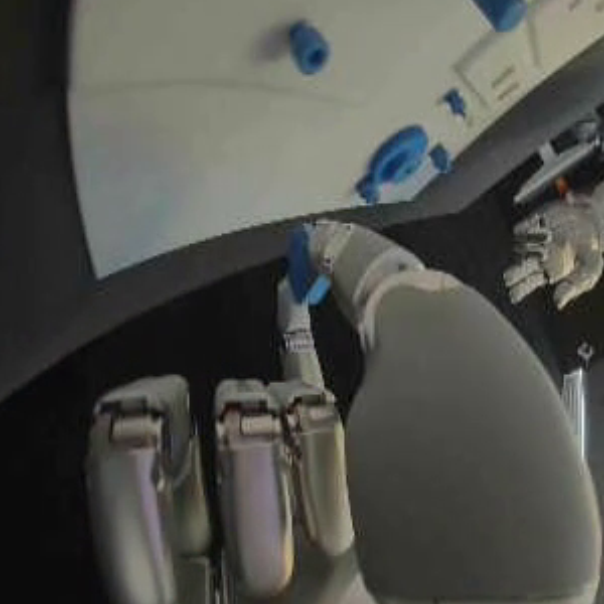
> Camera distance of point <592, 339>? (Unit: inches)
about 66.0 in
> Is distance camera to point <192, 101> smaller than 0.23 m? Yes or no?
yes
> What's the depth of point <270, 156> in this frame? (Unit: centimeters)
about 16.9 cm
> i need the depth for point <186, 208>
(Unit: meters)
about 0.166 m
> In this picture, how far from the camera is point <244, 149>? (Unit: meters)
about 0.152 m
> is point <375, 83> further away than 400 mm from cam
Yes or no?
no
